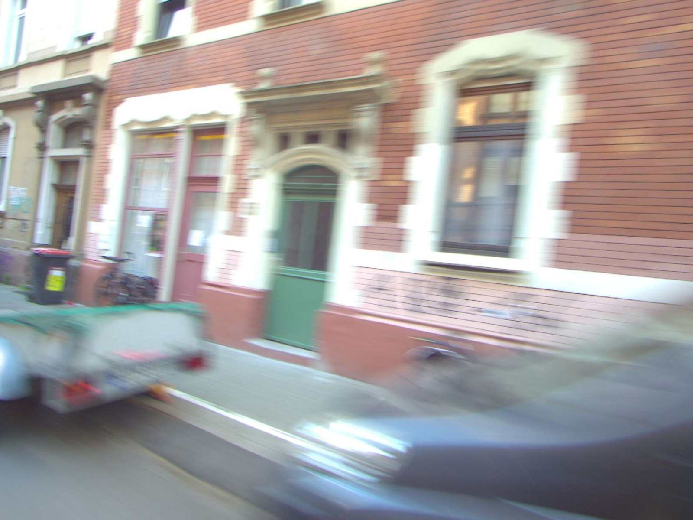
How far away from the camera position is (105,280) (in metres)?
8.00

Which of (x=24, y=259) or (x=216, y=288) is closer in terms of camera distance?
(x=216, y=288)

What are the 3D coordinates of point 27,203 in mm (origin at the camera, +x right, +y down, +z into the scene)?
(-7972, -1328, 9886)

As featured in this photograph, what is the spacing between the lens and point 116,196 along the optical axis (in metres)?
8.46

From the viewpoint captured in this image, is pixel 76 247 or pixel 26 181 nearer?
pixel 76 247

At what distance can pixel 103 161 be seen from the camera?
8.60 meters

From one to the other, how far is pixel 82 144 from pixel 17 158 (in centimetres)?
309

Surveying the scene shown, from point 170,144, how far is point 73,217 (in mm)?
2756

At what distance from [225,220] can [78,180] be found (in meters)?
4.99

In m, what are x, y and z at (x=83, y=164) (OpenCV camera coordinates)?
(-5.85, -1.98, 8.84)

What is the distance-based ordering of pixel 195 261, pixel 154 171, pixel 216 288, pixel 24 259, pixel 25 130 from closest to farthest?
pixel 216 288 < pixel 195 261 < pixel 154 171 < pixel 24 259 < pixel 25 130

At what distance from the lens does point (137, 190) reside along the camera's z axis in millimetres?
8883

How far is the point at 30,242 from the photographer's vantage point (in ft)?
31.4

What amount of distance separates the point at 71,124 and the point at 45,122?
56cm

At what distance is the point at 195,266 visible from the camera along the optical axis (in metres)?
7.62

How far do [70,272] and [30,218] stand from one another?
7.97 ft

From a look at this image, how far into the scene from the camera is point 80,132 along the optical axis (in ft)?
31.5

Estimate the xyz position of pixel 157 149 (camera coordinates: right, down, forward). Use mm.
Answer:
(-4089, -2196, 8623)

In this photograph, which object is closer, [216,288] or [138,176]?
[216,288]

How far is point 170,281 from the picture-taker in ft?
25.2

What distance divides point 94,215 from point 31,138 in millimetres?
3454

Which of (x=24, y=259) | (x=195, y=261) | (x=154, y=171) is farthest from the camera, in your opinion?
(x=24, y=259)

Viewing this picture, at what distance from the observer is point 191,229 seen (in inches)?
317
